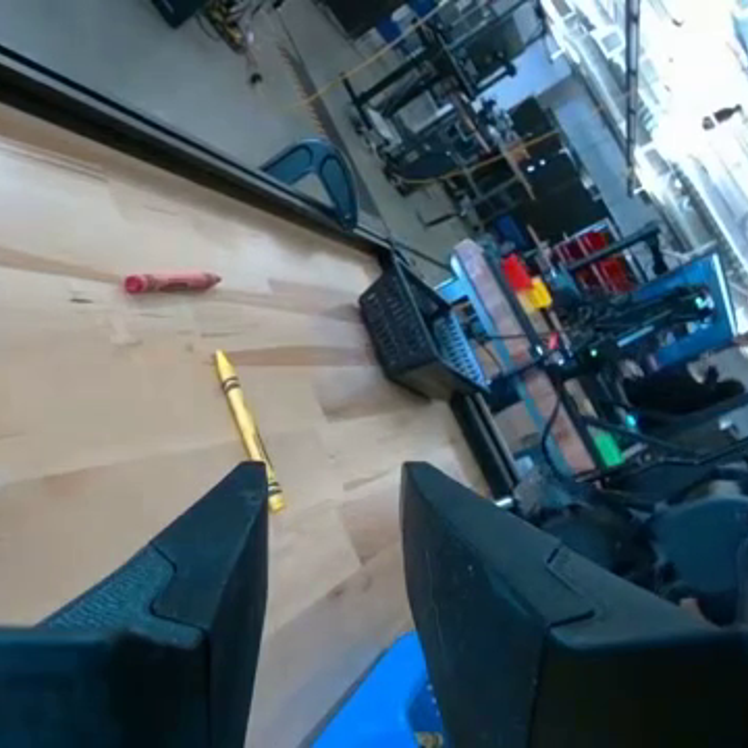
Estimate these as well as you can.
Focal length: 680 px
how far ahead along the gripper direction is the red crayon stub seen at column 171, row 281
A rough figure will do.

about 11in

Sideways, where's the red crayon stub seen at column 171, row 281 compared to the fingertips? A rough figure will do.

left: 3in

